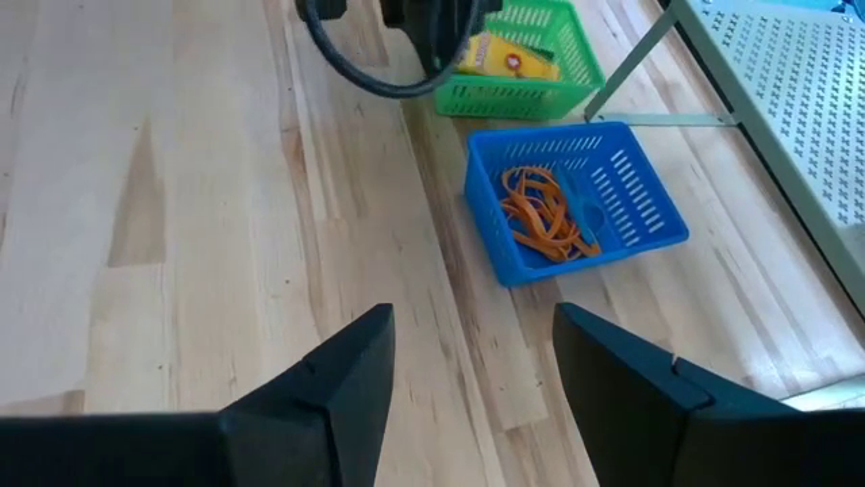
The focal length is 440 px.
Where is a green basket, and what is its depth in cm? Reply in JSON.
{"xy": [535, 22], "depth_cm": 43.1}
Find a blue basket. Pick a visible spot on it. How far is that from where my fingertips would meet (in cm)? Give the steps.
Where the fingertips would meet: pixel (483, 317), depth ≈ 10.9 cm
Blue basket: pixel (596, 149), depth ≈ 37.9 cm
Ahead = object depth - fingertip depth = 37.9 - 10.9 = 27.0 cm
Right of the fingertips ≈ 12.5 cm
Down from the fingertips ≈ -10.0 cm
Straight-line distance = √(ahead² + right² + down²) = √(27.0² + 12.5² + (-10.0)²) = 31.4 cm
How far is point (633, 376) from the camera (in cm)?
7.0
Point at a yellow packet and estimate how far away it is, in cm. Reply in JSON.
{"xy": [496, 58], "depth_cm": 38.5}
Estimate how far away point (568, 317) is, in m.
0.095
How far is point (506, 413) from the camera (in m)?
0.290
